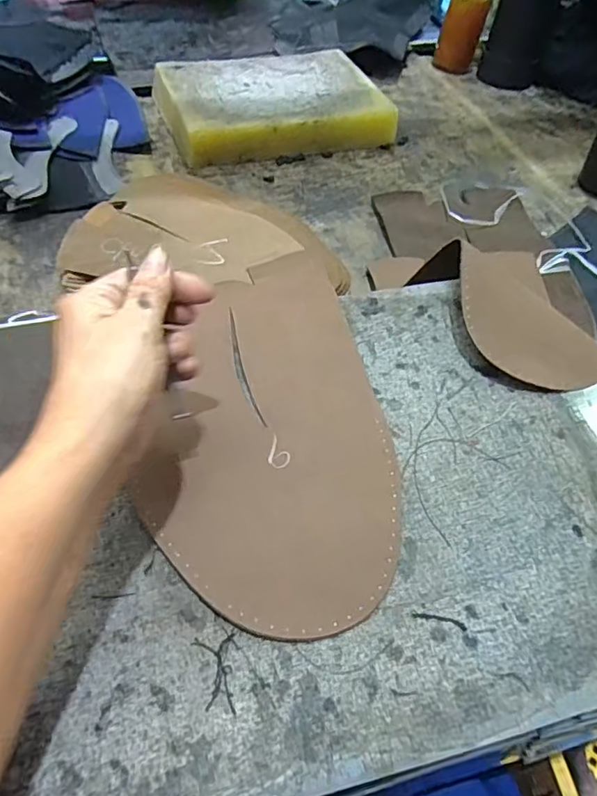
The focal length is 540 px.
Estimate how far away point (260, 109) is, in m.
0.737
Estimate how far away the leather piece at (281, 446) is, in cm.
35.6
